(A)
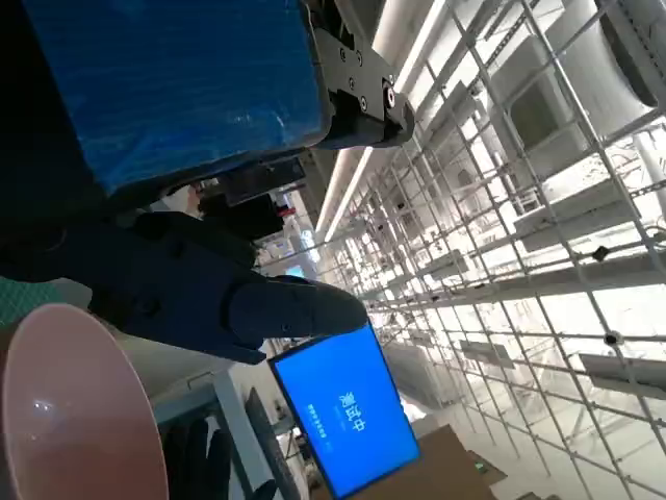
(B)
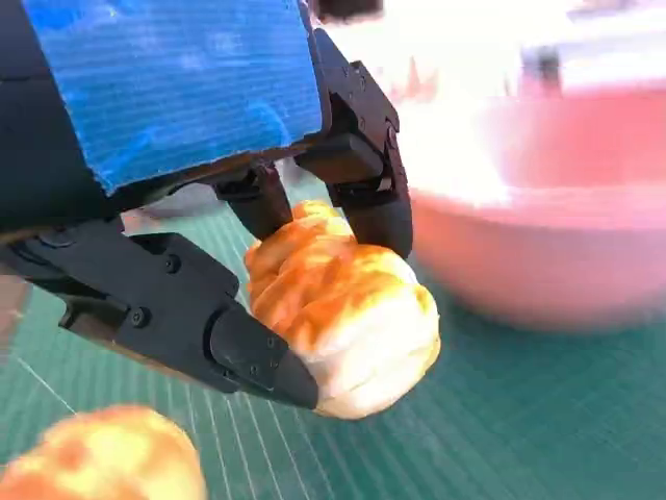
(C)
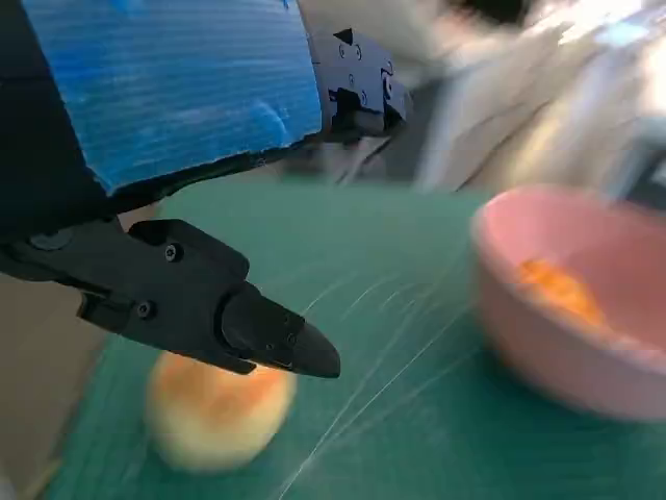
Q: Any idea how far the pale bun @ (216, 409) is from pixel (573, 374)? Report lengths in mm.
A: 190 mm
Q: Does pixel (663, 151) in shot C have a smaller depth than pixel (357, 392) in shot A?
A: Yes
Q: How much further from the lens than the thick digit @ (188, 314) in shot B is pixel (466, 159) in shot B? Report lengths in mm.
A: 224 mm
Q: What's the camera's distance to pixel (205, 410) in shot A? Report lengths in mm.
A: 1054 mm
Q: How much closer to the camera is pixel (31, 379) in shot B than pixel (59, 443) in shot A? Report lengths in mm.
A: 78 mm
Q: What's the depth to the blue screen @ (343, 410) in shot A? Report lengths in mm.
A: 1206 mm
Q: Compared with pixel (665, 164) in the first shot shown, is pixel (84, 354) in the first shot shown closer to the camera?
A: Yes
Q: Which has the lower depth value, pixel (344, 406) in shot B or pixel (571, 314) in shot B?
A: Pixel (344, 406) in shot B
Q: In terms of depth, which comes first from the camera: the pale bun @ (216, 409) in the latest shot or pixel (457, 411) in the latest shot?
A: The pale bun @ (216, 409) in the latest shot
